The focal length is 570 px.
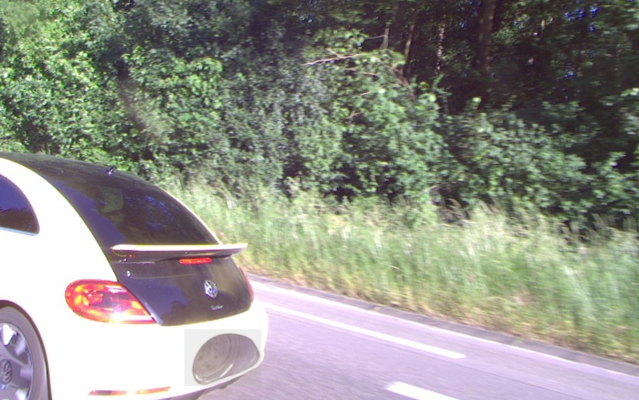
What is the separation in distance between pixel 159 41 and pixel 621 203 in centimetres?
1077

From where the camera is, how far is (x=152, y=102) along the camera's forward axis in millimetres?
13571

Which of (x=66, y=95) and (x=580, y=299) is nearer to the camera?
(x=580, y=299)

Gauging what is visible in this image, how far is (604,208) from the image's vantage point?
10.2 metres

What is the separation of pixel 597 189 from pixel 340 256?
466 cm

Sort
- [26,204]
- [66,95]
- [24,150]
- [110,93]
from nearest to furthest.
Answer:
1. [26,204]
2. [110,93]
3. [66,95]
4. [24,150]

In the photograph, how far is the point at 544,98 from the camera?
1305 centimetres

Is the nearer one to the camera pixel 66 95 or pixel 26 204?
pixel 26 204

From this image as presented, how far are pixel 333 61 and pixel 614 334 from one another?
8.12 m

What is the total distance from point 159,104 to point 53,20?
661 centimetres

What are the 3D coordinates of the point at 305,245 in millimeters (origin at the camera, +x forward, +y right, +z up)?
(9136, -235, -705)

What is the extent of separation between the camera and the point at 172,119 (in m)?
13.5

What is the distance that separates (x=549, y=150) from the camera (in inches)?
419

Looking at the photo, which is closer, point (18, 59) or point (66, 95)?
point (66, 95)

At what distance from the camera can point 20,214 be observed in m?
3.94

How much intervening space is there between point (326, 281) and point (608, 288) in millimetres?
3752

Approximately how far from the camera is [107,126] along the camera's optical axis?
46.9 ft

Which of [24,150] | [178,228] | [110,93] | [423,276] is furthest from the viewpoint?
[24,150]

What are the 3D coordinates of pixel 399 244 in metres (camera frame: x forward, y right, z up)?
(9.09, 1.24, -0.67)

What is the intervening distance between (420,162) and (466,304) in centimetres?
411

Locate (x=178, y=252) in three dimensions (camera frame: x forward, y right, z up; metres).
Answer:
(2.78, -0.71, -0.25)

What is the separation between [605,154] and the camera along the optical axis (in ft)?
36.4

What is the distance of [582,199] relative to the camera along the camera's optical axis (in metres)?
10.4
